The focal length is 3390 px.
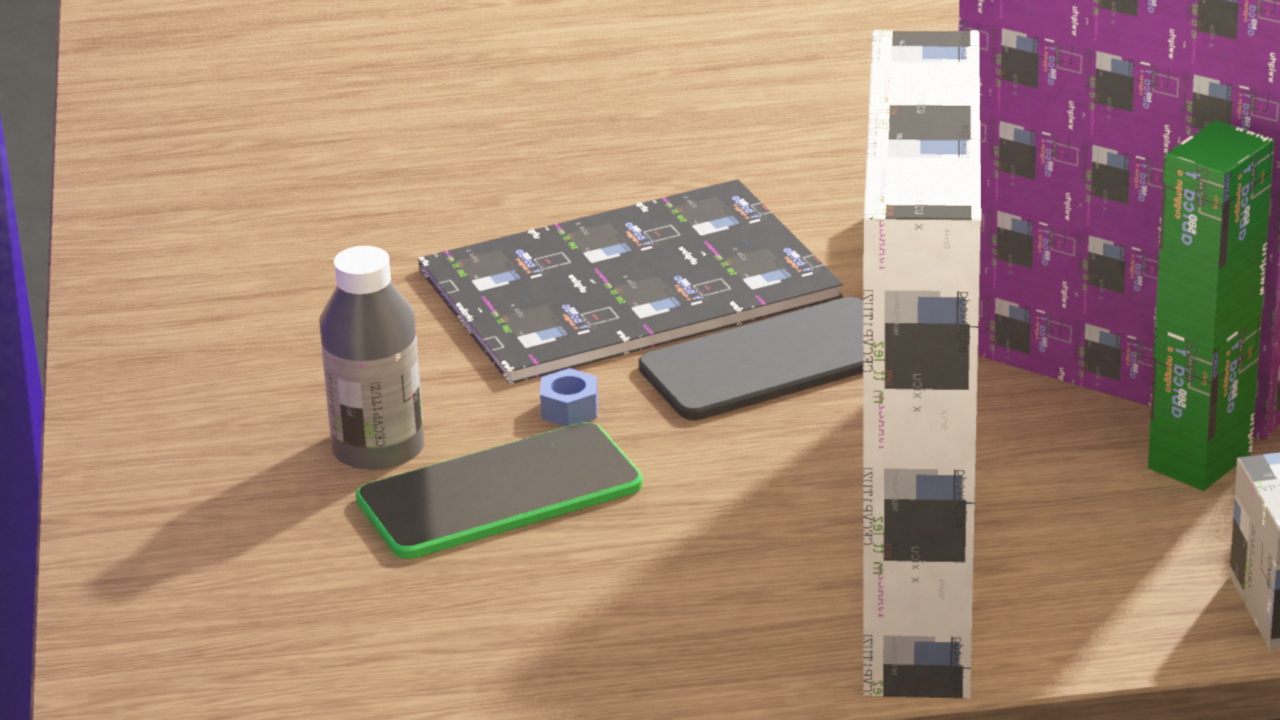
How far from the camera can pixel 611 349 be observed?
6.589 feet

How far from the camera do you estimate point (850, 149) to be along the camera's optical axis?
2.220 metres

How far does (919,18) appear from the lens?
2.381 metres

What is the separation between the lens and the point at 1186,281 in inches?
71.33

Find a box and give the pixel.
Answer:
(920, 362)

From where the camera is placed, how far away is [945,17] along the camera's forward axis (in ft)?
7.810

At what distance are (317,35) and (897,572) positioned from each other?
2.828 ft

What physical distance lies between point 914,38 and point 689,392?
0.313 metres

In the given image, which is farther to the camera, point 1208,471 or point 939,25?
point 939,25

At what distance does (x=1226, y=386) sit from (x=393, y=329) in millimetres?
458

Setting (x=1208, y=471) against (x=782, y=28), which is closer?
(x=1208, y=471)

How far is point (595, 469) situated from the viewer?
189.4 centimetres

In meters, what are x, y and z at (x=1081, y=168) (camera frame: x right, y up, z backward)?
(0.246, 0.107, -1.892)

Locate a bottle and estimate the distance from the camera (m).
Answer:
(370, 365), 1.880 m

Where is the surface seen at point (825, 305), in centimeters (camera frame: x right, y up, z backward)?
(11.1, 3.3, -203.6)

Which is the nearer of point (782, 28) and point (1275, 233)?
point (1275, 233)

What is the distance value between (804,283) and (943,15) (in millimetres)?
397

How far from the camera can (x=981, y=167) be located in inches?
75.98

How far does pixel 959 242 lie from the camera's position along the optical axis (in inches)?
62.13
